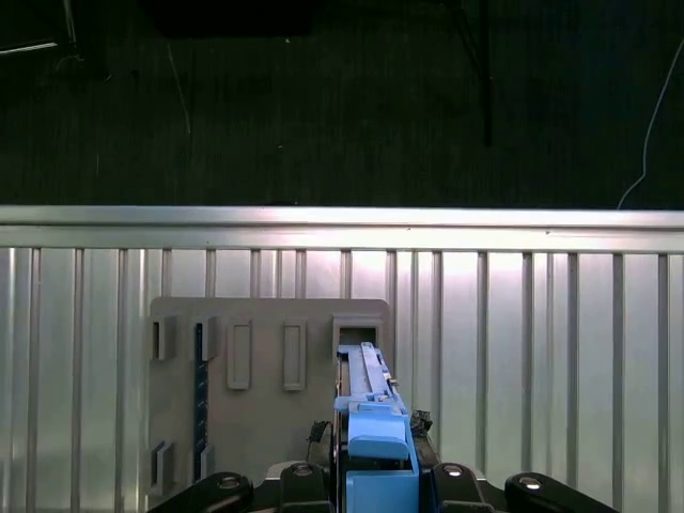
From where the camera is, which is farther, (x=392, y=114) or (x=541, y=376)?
(x=392, y=114)

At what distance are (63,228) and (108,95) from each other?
3.400ft

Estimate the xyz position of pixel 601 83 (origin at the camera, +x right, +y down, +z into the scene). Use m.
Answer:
(0.740, -0.507, 1.195)

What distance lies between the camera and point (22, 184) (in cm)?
120.2

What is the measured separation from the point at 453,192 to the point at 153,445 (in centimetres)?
101.9

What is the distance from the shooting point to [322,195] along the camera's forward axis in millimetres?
1196

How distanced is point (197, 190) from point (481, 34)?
2.915ft

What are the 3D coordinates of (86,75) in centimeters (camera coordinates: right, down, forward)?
(-74.0, -53.7, 120.8)

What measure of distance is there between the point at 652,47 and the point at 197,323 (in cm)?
148.1

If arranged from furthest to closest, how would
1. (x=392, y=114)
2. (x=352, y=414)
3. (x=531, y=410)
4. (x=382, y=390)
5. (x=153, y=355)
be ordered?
(x=392, y=114) > (x=531, y=410) > (x=153, y=355) > (x=382, y=390) > (x=352, y=414)

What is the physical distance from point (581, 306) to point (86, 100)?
1.362 meters

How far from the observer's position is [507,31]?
3.924ft

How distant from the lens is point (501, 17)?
3.926 ft

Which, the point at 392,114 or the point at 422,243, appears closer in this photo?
the point at 422,243

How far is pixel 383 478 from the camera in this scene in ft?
0.384

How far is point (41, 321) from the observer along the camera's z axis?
37.2cm

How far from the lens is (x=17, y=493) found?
1.215ft

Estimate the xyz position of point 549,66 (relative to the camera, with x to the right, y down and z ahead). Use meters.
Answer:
(0.593, -0.555, 1.195)

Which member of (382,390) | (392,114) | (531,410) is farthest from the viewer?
(392,114)

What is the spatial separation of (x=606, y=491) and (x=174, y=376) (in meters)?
0.388

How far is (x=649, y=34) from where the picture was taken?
1202mm

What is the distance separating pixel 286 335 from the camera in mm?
354

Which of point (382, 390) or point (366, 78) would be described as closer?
point (382, 390)
